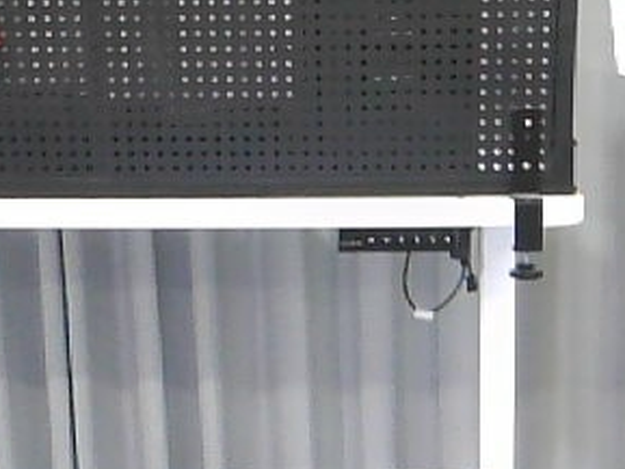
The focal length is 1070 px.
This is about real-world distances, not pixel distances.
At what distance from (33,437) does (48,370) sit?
154mm

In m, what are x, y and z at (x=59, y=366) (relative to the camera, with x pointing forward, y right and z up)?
(1.943, -0.454, -0.238)

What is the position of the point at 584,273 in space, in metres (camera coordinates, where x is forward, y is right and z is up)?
(1.821, 0.466, -0.067)

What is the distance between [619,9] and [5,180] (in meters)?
0.726

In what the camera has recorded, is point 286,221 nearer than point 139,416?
Yes

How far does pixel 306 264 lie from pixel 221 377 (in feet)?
0.853

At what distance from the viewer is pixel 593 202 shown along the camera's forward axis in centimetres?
178.3

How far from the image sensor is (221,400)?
1938 mm

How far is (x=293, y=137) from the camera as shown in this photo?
3.779ft

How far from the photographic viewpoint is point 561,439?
1.877 m

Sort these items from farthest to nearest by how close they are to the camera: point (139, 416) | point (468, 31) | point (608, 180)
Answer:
point (139, 416) > point (608, 180) > point (468, 31)

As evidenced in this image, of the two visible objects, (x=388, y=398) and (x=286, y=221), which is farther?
(x=388, y=398)

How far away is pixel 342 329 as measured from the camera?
1.915 meters

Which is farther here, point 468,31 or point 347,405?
point 347,405

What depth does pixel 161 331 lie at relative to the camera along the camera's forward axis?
6.352 ft

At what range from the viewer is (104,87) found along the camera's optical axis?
1.158m

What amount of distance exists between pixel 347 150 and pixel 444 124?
4.22 inches

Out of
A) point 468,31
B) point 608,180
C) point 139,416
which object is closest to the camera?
point 468,31

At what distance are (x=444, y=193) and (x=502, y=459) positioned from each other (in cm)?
45.0

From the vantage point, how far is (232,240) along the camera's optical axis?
1881 mm

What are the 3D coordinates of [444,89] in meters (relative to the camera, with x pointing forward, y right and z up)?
(1.129, 0.139, 0.153)

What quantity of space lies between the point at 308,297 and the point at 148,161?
764 millimetres

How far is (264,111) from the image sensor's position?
1.149 m
